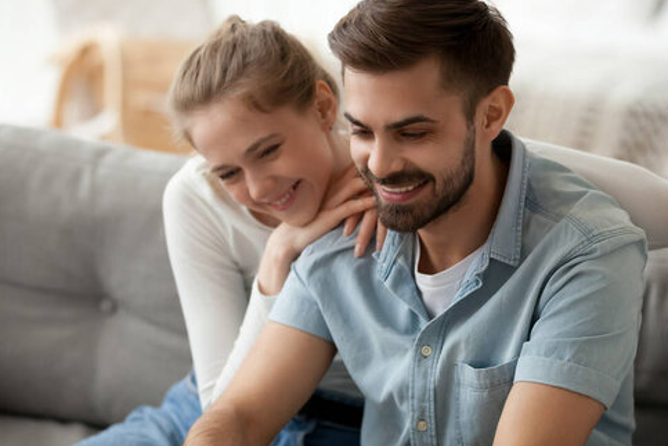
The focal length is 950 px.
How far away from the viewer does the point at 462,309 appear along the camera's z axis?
1.24 meters

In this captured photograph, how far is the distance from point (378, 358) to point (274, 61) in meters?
0.47

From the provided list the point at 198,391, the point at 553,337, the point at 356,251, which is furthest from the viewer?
the point at 198,391

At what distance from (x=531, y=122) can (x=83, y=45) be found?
1.60 meters

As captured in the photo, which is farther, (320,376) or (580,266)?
(320,376)

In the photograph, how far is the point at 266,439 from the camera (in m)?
1.33

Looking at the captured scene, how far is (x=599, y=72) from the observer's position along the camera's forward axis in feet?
11.5

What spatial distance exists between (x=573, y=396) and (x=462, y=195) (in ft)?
0.94

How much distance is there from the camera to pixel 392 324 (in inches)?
51.9

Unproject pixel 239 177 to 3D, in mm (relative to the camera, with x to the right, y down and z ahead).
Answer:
(-143, -68, 1441)

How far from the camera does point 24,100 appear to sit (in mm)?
3769

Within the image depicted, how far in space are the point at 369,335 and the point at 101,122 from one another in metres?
2.21

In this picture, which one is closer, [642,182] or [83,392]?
[642,182]

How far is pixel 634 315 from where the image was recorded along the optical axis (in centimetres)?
114

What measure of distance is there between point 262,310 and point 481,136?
473mm

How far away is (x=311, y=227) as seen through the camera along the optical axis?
4.69 ft

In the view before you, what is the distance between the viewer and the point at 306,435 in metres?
1.55

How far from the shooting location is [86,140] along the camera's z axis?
6.27ft

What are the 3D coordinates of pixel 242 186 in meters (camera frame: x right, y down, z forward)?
(-0.14, -0.06, 1.44)

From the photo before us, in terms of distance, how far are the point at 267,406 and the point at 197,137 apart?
0.41 m

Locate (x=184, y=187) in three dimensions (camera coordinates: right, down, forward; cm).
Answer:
(-25, -6, 158)

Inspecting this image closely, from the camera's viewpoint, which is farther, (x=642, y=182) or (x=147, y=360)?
(x=147, y=360)

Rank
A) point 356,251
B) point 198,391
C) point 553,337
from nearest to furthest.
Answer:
point 553,337
point 356,251
point 198,391
